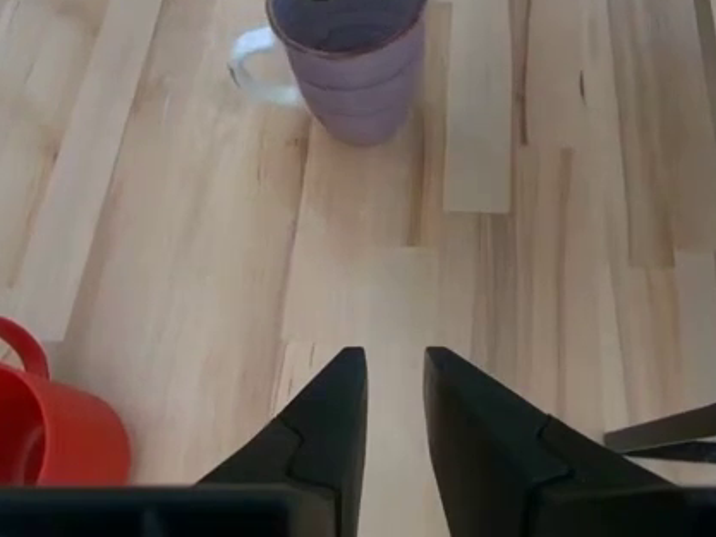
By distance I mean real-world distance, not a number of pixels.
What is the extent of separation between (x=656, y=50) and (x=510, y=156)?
0.447 feet

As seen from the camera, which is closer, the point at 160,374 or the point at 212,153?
the point at 160,374

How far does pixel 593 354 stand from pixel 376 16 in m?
0.233

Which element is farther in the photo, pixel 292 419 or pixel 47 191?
pixel 47 191

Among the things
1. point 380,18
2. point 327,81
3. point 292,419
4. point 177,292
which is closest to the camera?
point 292,419

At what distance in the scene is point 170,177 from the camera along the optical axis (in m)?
0.386

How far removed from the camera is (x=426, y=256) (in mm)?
350

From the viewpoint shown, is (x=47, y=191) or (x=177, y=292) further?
(x=47, y=191)

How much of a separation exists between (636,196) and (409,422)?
20.1 centimetres

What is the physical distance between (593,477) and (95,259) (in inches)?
14.47

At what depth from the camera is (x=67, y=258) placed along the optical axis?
370mm

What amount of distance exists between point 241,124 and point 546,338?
25.1 centimetres

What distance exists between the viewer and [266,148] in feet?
1.275

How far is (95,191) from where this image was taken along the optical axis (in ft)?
1.271

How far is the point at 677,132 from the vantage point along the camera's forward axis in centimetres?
36.8

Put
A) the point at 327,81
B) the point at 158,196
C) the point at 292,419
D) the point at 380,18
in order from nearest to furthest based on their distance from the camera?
the point at 292,419 < the point at 327,81 < the point at 380,18 < the point at 158,196

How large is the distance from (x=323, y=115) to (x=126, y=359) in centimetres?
19.2

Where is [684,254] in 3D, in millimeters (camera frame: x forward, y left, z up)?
(337, -197, 8)

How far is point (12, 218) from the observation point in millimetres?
385

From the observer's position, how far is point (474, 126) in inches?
15.03

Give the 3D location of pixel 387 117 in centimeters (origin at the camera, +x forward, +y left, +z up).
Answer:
(35.1, -1.8, 9.4)

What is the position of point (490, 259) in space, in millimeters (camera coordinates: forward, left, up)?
(346, -81, 5)

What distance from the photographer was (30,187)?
0.392m
